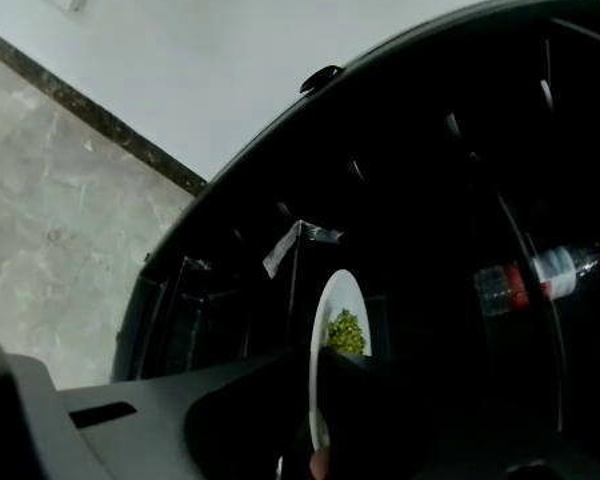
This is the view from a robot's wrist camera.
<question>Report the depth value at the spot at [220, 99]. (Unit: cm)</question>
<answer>36.5 centimeters.</answer>
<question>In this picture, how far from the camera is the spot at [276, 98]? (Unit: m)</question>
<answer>0.358 meters.</answer>
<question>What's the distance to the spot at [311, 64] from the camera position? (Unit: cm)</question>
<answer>30.0 centimeters.</answer>
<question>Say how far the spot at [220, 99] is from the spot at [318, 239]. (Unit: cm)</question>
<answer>38.7 centimeters.</answer>
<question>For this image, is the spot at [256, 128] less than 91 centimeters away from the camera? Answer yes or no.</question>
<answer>Yes.</answer>
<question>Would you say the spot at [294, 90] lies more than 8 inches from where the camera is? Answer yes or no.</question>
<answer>Yes.</answer>
